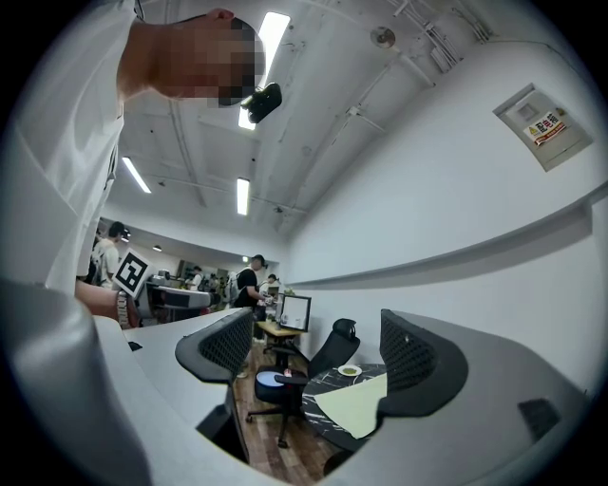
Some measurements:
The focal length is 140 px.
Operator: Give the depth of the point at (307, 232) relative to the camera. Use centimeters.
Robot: roughly 309 centimeters
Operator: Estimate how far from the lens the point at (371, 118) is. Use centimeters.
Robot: roughly 126 centimeters
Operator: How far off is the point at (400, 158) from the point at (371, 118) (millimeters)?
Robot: roughly 680 millimeters
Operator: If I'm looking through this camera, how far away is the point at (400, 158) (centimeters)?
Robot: roughly 109 centimeters
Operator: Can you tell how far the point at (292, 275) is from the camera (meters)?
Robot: roughly 3.46 meters
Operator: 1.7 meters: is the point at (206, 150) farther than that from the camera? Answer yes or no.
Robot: yes
